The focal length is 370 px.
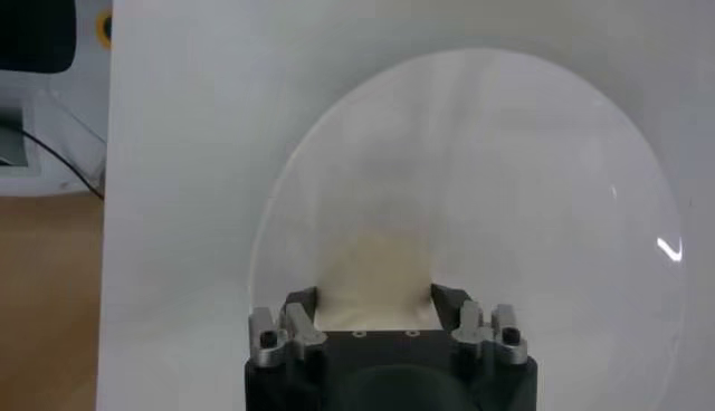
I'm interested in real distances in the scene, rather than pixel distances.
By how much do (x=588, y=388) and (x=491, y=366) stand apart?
19.0 cm

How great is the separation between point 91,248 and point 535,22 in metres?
1.097

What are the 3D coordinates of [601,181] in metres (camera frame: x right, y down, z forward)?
(0.179, -0.023, 0.271)

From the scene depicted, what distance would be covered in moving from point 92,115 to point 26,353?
68.8cm

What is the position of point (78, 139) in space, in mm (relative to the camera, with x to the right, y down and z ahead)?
(-531, -138, 687)

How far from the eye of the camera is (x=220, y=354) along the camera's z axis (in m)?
0.237

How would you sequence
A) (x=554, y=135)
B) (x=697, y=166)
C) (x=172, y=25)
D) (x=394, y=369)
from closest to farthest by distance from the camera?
(x=394, y=369) → (x=172, y=25) → (x=554, y=135) → (x=697, y=166)

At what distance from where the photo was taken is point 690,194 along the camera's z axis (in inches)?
11.90

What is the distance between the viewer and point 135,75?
226mm

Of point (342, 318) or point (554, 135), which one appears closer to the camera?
point (342, 318)

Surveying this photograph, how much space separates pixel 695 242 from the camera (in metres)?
0.304

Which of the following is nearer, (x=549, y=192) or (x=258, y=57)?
(x=258, y=57)

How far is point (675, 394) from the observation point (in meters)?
0.302

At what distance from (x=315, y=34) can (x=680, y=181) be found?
0.314 meters

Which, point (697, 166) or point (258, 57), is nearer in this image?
point (258, 57)

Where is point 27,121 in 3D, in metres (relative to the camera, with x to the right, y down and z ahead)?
(-0.606, -0.166, 0.663)

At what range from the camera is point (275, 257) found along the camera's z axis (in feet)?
0.721

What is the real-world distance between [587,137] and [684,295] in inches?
5.62

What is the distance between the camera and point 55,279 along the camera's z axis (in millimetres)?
936

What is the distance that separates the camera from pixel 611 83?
287mm

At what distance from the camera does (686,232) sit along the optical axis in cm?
30.2

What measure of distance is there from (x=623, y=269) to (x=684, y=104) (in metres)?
0.149

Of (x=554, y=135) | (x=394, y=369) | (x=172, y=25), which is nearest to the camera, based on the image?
(x=394, y=369)
